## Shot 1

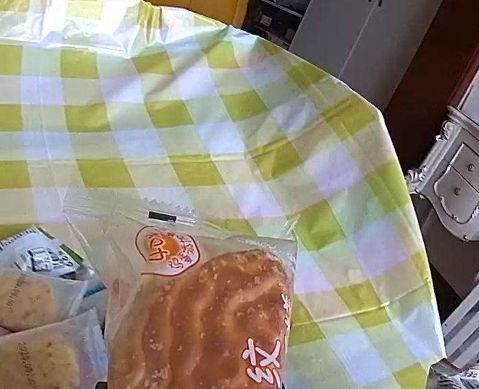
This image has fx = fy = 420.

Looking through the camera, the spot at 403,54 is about 184 centimeters away.
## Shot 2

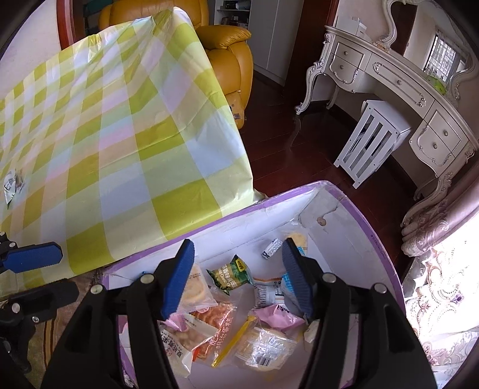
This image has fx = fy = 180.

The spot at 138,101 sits 24 centimeters from the camera.
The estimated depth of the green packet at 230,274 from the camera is 24 centimeters.
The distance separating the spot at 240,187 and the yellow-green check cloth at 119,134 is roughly 18 centimeters.
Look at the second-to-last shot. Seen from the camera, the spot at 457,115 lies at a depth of 142 centimeters.
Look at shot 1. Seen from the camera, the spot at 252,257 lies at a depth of 13 centimeters.
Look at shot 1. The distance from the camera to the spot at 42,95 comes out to 50 centimeters.
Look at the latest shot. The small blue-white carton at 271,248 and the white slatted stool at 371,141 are 94 centimeters apart.
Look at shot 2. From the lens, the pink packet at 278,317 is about 19 centimeters away.
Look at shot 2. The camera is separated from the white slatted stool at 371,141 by 79 centimeters.
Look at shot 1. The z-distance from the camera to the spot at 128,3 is 59 centimeters.
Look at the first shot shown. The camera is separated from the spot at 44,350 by 20 centimeters.
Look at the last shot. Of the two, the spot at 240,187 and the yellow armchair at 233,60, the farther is the yellow armchair at 233,60.
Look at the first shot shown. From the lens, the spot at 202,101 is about 59 centimeters away.
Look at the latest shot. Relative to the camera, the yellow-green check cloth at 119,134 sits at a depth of 20 centimeters.
